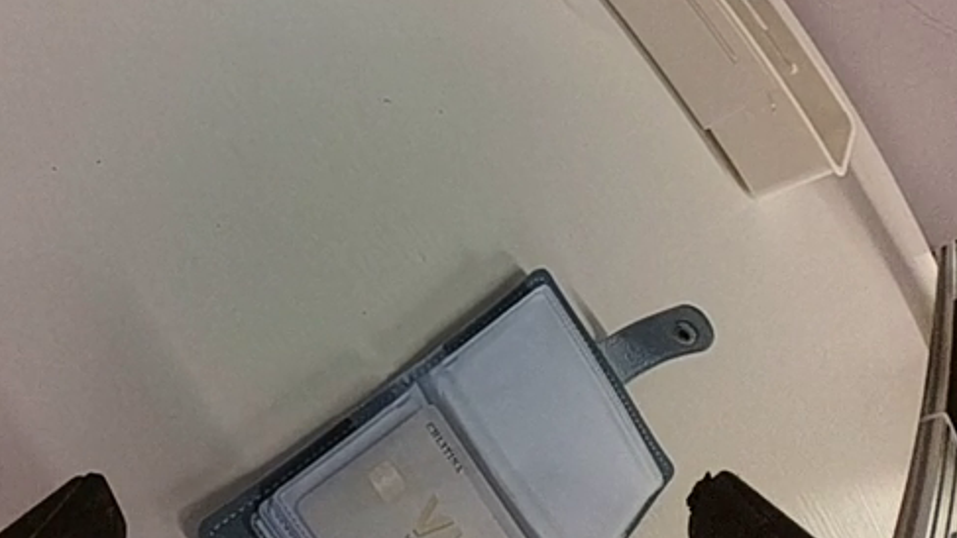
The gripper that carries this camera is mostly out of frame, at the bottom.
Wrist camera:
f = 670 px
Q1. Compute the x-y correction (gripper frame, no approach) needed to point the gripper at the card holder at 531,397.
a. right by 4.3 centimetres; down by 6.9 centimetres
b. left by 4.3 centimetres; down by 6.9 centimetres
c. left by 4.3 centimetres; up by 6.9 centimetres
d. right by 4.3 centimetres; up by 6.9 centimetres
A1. a

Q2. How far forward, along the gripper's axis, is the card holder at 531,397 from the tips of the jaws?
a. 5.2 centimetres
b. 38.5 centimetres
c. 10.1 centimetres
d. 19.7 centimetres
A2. c

